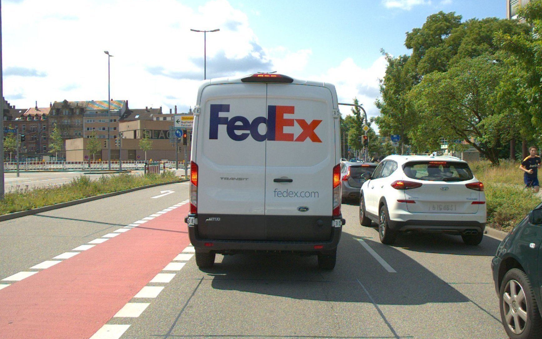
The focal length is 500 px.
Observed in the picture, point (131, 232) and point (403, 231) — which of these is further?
point (131, 232)

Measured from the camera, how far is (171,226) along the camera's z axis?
11643 millimetres

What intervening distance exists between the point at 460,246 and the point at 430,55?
193 feet

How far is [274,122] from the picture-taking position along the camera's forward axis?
6272mm

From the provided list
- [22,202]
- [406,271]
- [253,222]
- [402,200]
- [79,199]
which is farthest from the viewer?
[79,199]

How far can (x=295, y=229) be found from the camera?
6.13m

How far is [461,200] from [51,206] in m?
11.2

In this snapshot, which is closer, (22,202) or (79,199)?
(22,202)

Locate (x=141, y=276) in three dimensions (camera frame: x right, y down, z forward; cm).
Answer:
(-172, 135, 675)

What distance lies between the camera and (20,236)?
9895mm

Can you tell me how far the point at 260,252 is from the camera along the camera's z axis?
7040 mm

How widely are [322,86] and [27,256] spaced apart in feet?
17.1

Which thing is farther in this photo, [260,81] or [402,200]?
[402,200]

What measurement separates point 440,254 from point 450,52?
60986 mm

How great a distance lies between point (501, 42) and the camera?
31.4ft

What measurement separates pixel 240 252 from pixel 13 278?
9.59 ft

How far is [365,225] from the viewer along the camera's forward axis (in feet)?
40.2

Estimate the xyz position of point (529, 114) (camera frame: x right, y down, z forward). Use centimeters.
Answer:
(1072, -216, 2058)

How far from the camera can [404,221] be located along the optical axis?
9006mm

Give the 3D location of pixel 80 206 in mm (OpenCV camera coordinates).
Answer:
(-5946, 1084, 15941)

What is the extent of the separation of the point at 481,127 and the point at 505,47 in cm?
2926

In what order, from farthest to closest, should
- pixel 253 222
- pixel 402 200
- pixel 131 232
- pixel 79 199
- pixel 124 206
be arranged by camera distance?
pixel 79 199 > pixel 124 206 > pixel 131 232 > pixel 402 200 > pixel 253 222

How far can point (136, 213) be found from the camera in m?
14.1
